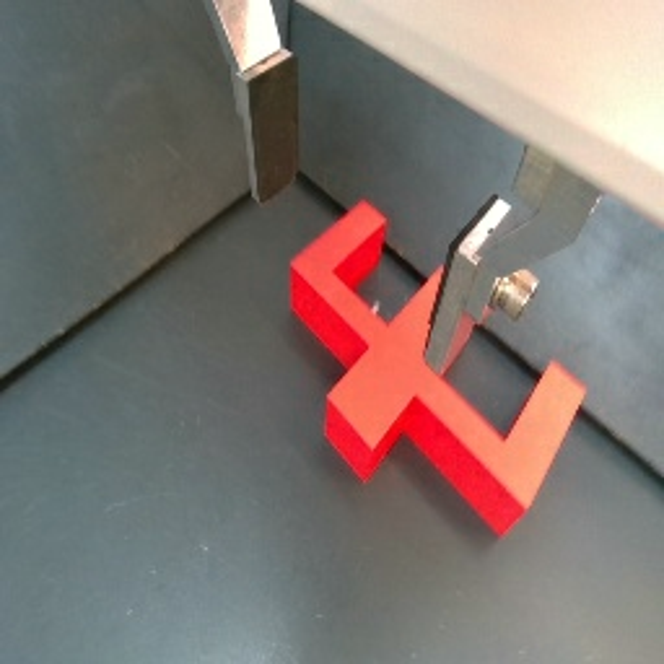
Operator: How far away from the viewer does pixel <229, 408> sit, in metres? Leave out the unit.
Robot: 0.227
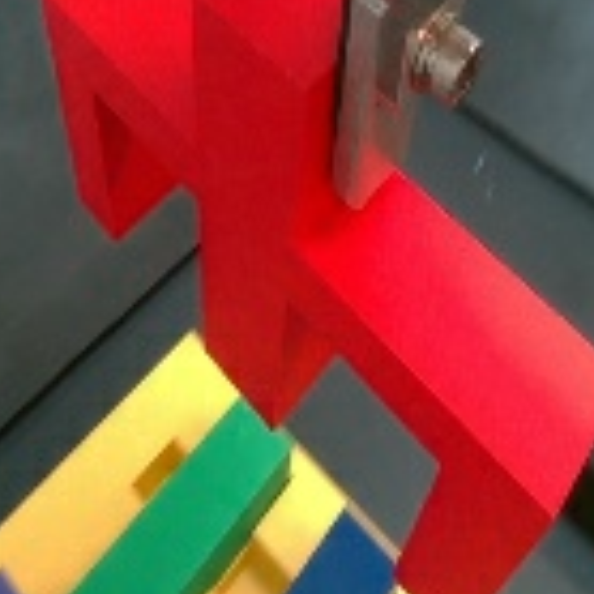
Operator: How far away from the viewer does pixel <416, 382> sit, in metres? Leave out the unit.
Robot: 0.129
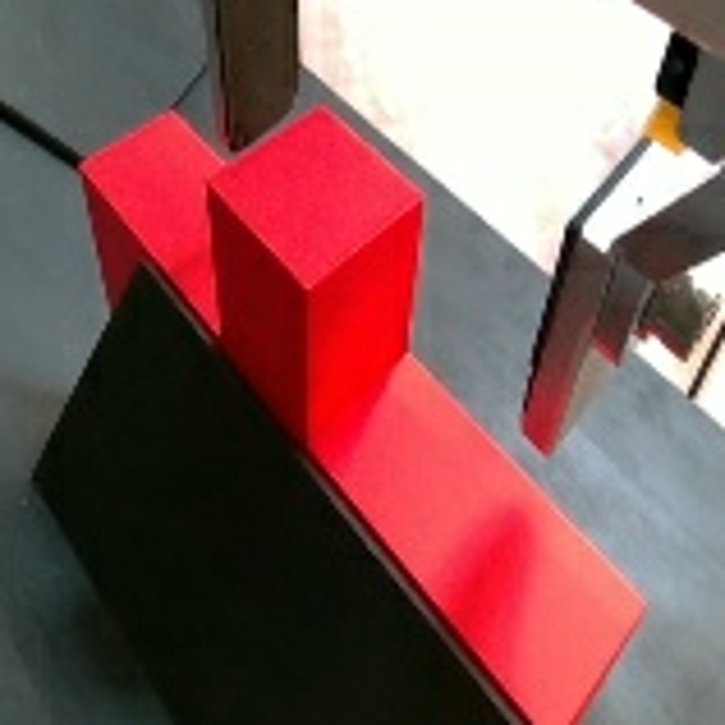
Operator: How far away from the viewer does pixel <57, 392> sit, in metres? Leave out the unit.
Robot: 0.214
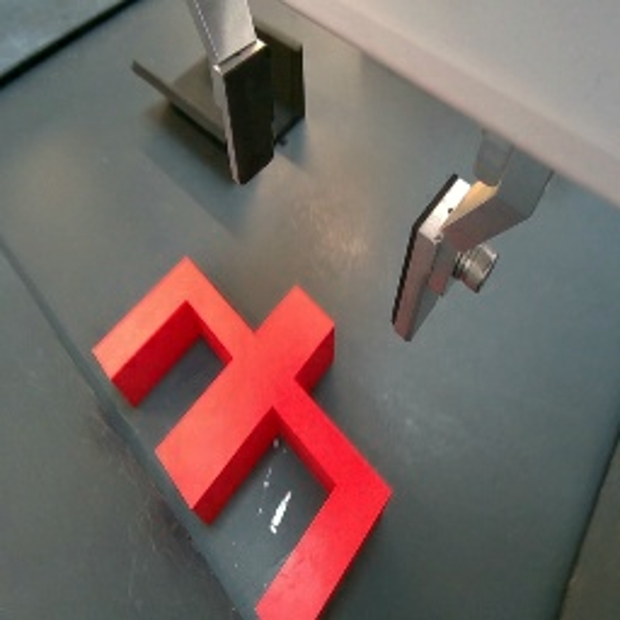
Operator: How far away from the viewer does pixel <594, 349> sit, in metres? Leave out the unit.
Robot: 0.226
